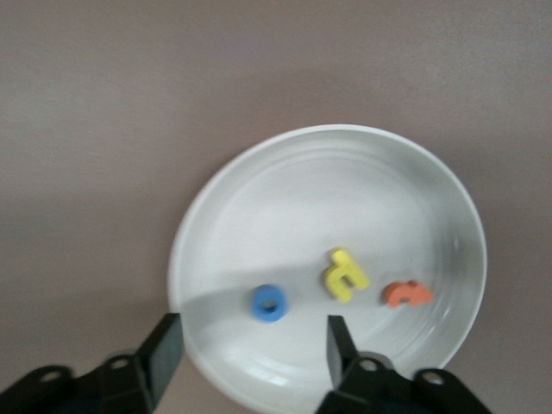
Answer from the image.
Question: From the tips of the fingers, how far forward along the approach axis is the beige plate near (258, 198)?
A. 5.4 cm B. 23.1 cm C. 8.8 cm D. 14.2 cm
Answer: A

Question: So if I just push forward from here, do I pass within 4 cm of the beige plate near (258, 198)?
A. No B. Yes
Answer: A

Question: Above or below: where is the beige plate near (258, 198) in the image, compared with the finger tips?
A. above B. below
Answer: A

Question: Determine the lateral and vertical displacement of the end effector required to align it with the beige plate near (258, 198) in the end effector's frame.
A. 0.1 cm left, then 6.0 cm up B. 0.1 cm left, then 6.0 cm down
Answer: A

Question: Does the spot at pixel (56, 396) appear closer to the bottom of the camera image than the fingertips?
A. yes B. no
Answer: A

